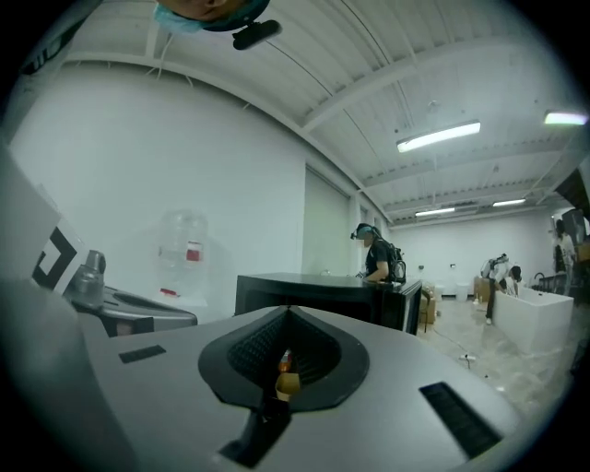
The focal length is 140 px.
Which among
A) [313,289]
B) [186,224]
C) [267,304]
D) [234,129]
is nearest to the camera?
[313,289]

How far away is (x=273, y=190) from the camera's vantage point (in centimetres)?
129.5

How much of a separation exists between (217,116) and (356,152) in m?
1.976

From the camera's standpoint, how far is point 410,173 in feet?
6.378

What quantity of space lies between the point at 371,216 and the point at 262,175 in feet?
10.153

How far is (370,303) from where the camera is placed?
0.844 ft

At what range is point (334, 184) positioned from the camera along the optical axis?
2.359 meters

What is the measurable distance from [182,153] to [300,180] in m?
1.200

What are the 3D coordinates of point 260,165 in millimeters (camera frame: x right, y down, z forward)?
(-318, -675, 1211)

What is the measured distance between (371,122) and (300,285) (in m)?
2.121

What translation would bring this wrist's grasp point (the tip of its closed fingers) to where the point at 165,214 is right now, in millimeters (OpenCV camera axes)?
(-663, -171, 462)

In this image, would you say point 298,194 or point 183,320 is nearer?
point 183,320

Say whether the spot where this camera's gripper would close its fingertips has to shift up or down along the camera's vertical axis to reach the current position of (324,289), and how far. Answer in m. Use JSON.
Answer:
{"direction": "down", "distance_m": 0.062}

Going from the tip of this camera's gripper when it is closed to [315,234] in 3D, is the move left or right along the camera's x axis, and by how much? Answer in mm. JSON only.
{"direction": "right", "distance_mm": 296}

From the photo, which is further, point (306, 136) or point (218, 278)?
point (306, 136)

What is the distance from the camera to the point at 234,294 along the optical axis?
958mm

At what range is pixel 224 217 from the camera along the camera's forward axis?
0.963 meters

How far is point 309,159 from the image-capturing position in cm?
179.6

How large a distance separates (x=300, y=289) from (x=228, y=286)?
83.5 centimetres

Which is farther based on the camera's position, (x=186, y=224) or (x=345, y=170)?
(x=345, y=170)

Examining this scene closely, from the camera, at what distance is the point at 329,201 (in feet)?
7.252

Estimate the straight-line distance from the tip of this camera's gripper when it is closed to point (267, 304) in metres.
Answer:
0.305

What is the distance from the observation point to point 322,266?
1890 millimetres

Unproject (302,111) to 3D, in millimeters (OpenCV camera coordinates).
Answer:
(104, -1514, 1336)

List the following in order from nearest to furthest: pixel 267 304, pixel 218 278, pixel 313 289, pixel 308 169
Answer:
pixel 313 289
pixel 267 304
pixel 218 278
pixel 308 169

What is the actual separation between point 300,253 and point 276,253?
314 mm

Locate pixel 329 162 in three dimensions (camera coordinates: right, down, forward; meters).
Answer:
(0.584, -1.225, 2.102)
